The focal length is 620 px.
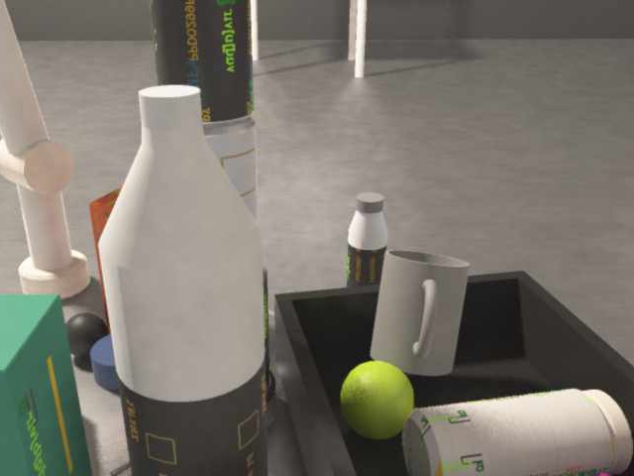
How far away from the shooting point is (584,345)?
21.20 inches

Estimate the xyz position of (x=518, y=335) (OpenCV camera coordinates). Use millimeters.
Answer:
(205, 99, 643)

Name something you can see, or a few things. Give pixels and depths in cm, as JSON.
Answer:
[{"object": "mug", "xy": [408, 311], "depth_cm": 52.7}, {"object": "bottle", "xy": [367, 241], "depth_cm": 67.7}, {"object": "jar", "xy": [520, 436], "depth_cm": 44.3}, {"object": "ball", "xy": [84, 333], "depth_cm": 59.7}]

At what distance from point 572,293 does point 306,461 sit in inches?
16.98

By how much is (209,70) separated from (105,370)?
315 mm

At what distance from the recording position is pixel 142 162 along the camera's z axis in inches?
11.98

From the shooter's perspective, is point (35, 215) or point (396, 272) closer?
point (396, 272)

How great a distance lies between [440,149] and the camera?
4.313 ft

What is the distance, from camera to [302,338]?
0.528 metres

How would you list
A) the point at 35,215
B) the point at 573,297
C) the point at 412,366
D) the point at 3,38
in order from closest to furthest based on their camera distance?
the point at 412,366 < the point at 3,38 < the point at 35,215 < the point at 573,297

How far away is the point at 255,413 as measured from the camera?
362 mm

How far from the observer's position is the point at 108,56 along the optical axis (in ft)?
8.247

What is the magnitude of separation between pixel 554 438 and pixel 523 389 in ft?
0.473

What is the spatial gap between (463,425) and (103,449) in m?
0.290

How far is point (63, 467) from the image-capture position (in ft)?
1.111

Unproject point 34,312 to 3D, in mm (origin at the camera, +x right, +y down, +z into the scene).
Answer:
(-146, 39, 314)

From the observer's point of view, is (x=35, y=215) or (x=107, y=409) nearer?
(x=107, y=409)

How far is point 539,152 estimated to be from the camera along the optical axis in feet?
4.266
